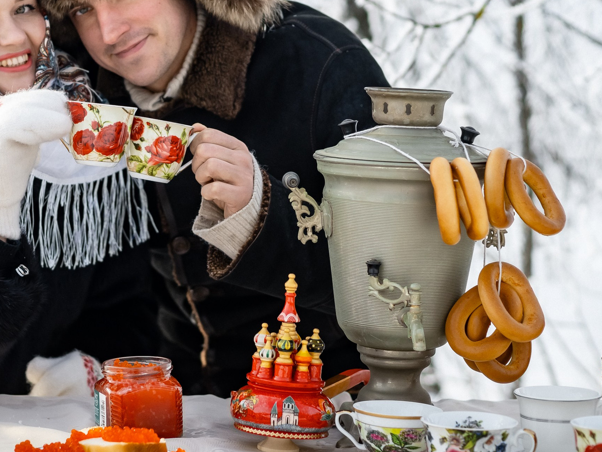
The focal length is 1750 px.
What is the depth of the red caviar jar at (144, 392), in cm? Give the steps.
Opposite edges: (94, 396), (182, 396)
Actual span ≈ 10.1 cm
Span in pixels = 182 - 94 = 88 px
Distance = focal length × actual span / span in pixels = 1750 × 10.1 / 88 = 200.9 cm
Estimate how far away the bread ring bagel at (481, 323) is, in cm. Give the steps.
Opposite edges: (461, 296), (497, 357)
Actual span ≈ 8.1 cm
Span in pixels = √((497 - 461)² + (357 - 296)²) = 71 px
Distance = focal length × actual span / span in pixels = 1750 × 8.1 / 71 = 199.6 cm
